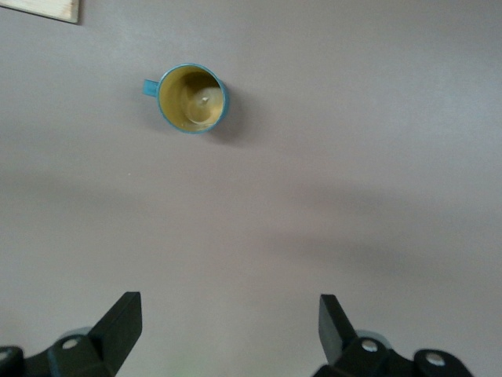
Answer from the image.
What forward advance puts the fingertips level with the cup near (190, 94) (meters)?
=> 0.308
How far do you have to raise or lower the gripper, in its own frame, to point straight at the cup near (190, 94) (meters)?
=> up 0.166
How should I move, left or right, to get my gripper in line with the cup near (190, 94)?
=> left
